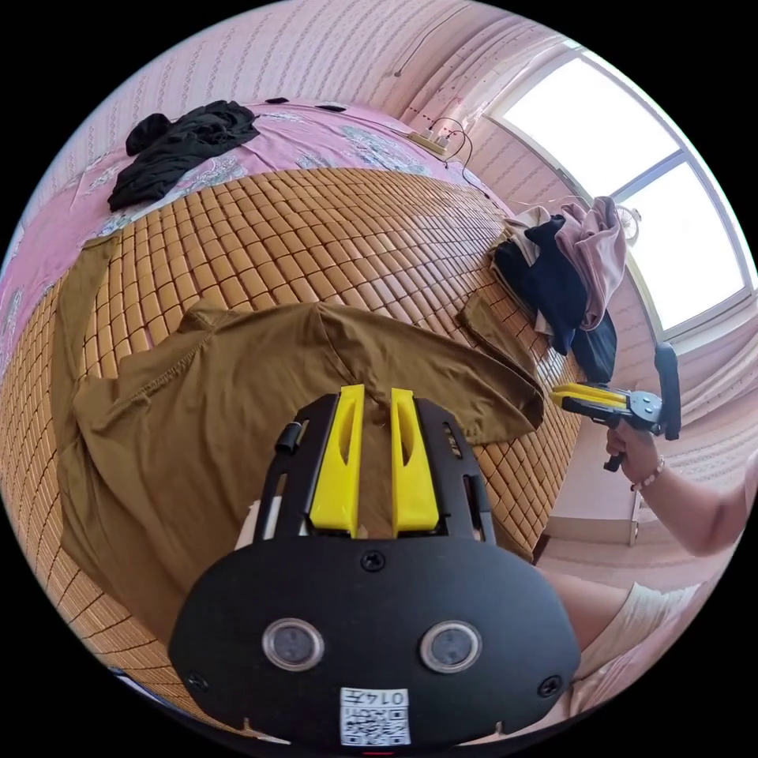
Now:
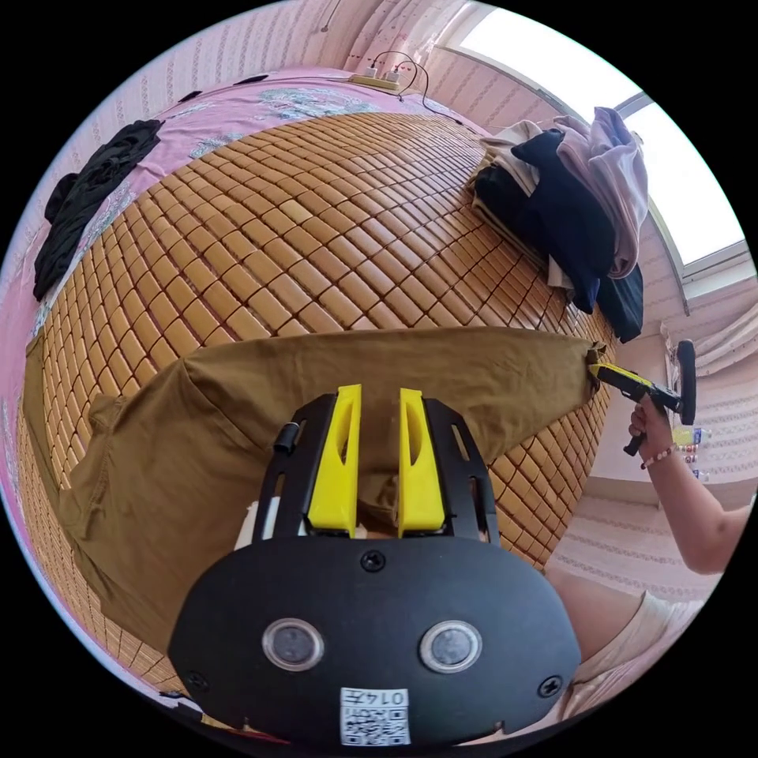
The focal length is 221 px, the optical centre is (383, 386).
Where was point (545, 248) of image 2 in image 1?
[535, 303]
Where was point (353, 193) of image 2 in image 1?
[412, 244]
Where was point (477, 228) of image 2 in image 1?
[490, 284]
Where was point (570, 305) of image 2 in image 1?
[551, 349]
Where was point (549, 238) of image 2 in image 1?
[538, 296]
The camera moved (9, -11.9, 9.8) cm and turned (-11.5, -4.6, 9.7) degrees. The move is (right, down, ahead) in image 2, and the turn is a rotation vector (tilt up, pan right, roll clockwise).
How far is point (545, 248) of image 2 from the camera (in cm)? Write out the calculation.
Same point in image 1: (535, 303)
Lens distortion: too large to triangulate
Estimated depth ≈ 29.7 cm
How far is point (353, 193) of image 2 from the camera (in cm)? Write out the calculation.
Same point in image 1: (412, 244)
Lens distortion: too large to triangulate
Estimated depth ≈ 25.0 cm
